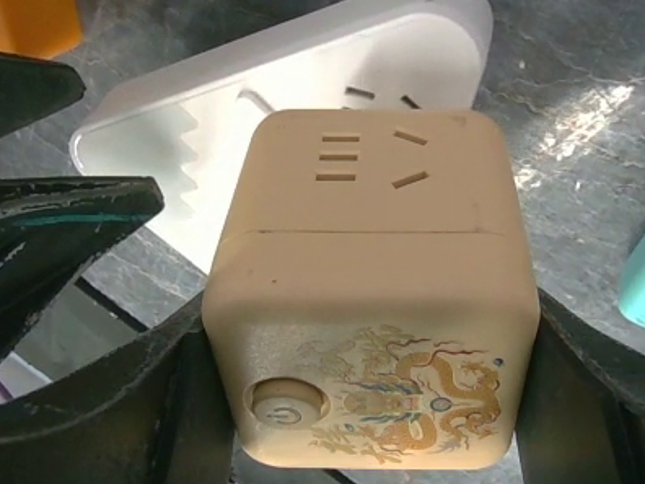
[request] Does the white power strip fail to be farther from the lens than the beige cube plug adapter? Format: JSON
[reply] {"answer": "no"}
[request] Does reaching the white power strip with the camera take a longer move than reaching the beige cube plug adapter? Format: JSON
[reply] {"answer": "yes"}
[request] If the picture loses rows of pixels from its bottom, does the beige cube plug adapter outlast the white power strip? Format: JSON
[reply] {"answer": "no"}
